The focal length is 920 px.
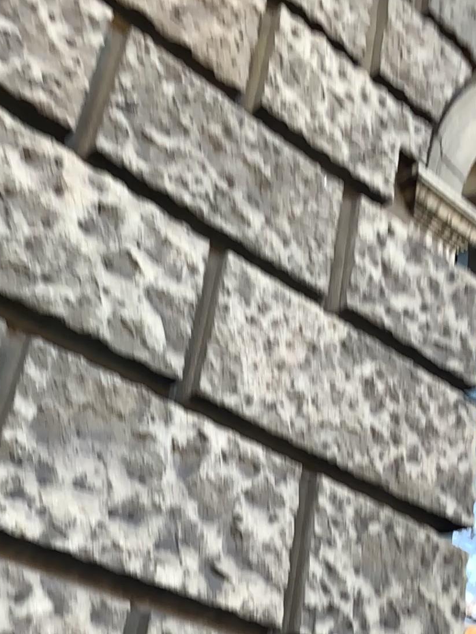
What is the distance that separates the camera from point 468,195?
4232 millimetres

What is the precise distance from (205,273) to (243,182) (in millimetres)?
381

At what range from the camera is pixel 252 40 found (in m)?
3.00

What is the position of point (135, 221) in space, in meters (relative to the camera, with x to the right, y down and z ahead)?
(-0.26, -0.24, 2.41)

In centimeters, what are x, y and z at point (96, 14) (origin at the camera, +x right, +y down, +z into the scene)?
(-38, -82, 258)

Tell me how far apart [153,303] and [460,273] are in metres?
1.46

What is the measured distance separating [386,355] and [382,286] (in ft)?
0.78

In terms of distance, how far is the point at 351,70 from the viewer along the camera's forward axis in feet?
10.8

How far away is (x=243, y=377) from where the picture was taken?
2468 millimetres

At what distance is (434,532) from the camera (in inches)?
108

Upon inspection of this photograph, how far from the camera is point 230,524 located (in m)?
2.28

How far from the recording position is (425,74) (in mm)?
3624

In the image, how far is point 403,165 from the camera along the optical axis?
3.29 meters

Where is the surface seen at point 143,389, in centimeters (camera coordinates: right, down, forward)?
(-23, 18, 226)

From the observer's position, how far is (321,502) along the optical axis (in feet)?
8.18

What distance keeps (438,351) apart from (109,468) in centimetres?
135
